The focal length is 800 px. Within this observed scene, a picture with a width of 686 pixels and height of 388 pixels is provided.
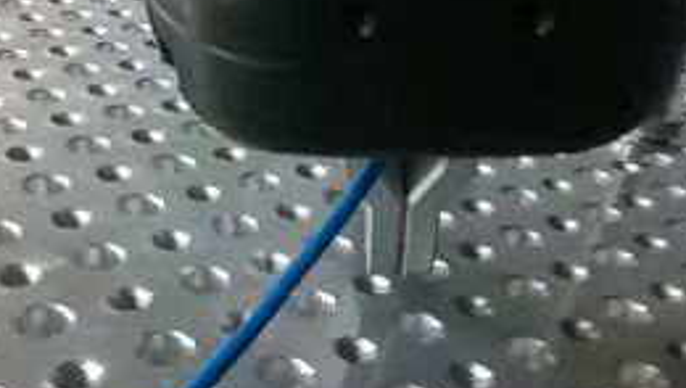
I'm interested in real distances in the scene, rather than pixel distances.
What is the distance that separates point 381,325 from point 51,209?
0.069 meters

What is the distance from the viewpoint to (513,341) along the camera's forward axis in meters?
0.144

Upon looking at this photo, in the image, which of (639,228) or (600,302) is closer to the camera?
(600,302)

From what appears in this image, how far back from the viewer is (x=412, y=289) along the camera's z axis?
0.502ft

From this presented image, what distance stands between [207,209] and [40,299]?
1.65 inches

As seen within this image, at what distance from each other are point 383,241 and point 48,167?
0.075m

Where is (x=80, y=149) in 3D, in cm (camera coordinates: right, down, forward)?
(-6.0, -1.0, 18.3)

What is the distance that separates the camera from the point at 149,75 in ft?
0.734

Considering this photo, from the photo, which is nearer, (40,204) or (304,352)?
(304,352)

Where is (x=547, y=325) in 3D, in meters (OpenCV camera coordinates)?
(0.038, 0.025, 0.150)

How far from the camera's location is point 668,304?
16.2 centimetres

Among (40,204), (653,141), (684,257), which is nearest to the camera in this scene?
(40,204)

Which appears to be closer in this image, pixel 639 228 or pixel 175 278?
pixel 175 278

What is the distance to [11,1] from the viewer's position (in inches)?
10.24

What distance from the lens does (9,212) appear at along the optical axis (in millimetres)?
155

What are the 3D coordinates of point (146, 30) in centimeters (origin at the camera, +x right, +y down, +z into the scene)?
(-6.2, -5.2, 25.5)

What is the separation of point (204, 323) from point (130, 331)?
0.040 ft

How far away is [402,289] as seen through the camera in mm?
152

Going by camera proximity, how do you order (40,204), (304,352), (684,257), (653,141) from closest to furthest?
(304,352)
(40,204)
(684,257)
(653,141)

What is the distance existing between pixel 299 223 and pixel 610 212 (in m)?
0.080

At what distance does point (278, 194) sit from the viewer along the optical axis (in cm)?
17.7

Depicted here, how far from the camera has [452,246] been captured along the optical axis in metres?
0.169

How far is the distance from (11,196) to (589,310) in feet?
0.382
